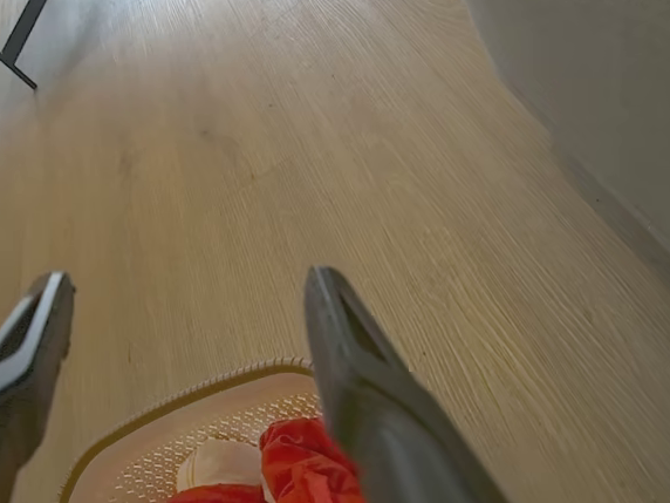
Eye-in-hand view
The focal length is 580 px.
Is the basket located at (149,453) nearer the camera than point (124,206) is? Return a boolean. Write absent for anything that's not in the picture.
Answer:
true
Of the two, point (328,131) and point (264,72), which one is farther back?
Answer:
point (264,72)
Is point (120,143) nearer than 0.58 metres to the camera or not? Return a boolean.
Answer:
false
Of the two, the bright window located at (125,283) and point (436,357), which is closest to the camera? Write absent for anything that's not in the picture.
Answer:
absent
